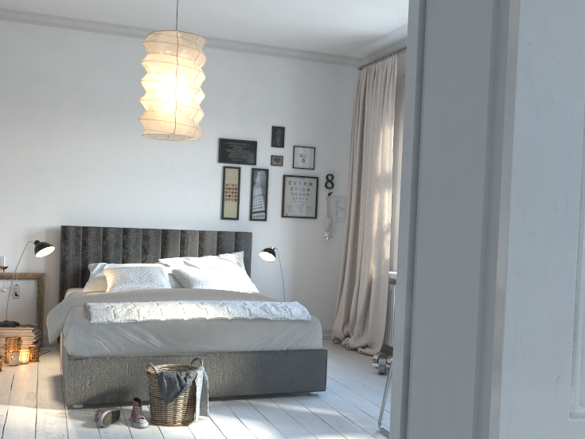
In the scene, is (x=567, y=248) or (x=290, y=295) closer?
(x=567, y=248)

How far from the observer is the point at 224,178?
264 inches

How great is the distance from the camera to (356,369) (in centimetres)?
565

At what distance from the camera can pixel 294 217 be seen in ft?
22.8

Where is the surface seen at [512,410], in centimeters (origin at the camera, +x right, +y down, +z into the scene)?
(35, 30, 109)

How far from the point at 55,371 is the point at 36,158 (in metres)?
1.94

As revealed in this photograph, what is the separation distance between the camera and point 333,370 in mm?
5558

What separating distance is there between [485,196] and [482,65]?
22cm

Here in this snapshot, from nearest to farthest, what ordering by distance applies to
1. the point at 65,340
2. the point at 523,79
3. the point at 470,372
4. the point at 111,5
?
the point at 523,79, the point at 470,372, the point at 65,340, the point at 111,5

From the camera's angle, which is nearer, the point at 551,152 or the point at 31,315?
the point at 551,152

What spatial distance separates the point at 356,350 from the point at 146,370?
288 centimetres

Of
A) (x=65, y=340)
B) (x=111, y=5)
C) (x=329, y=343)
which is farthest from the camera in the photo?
(x=329, y=343)

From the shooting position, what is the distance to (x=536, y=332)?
1.09m

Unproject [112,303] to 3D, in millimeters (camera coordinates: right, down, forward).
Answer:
(-1141, 538, 4543)

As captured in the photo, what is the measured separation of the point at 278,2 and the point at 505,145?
4.58 m

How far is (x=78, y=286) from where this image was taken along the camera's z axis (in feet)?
20.2

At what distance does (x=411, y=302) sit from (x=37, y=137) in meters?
5.43

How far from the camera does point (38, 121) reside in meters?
6.20

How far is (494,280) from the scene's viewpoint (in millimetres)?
1141

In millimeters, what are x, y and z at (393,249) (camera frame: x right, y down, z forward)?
(932, 279, 6458)

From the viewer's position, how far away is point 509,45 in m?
1.11

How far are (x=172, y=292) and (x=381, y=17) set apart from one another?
106 inches

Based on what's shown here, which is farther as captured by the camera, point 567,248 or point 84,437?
point 84,437
